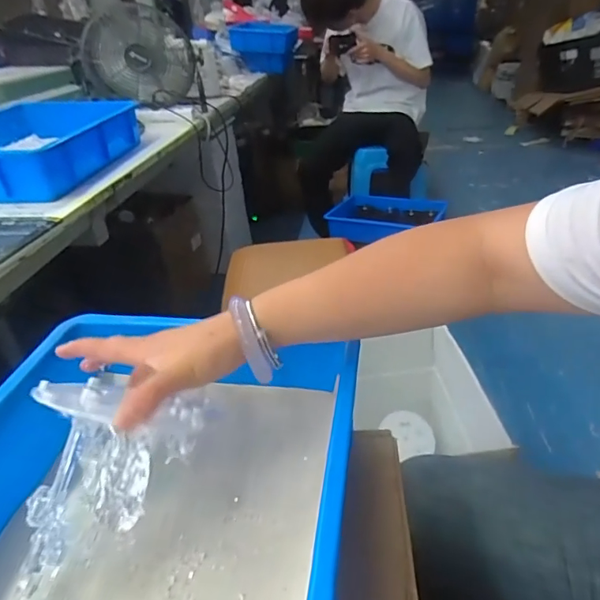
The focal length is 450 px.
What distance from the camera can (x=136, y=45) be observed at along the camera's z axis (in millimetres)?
1153

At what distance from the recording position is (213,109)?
1292mm

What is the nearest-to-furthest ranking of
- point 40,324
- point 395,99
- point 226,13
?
point 40,324, point 395,99, point 226,13

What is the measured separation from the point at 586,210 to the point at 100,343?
0.353 m

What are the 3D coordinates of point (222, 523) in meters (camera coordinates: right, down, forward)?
(-0.054, 0.169, 0.389)

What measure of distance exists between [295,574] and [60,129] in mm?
1056

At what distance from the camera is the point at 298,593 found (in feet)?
1.111

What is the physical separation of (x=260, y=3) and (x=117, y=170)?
1.763m

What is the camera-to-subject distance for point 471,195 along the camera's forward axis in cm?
236.2

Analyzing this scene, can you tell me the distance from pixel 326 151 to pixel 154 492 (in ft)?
5.149

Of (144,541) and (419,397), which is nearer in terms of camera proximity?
(144,541)

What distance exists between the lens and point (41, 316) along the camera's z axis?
150.7cm

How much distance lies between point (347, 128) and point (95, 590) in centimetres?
166.3

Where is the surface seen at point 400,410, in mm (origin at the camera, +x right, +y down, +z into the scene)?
(246, 250, 1063)

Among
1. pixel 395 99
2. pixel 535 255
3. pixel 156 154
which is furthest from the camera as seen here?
pixel 395 99

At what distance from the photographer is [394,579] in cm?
33.7

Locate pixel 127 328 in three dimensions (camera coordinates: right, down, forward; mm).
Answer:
(-151, 21, 453)

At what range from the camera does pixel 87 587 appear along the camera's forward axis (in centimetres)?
36.0

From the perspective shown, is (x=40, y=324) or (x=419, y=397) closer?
(x=419, y=397)

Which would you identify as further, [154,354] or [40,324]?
[40,324]

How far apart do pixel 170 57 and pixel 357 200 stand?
763mm

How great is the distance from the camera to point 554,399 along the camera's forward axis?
115.4cm

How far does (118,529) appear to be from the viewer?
1.111 ft
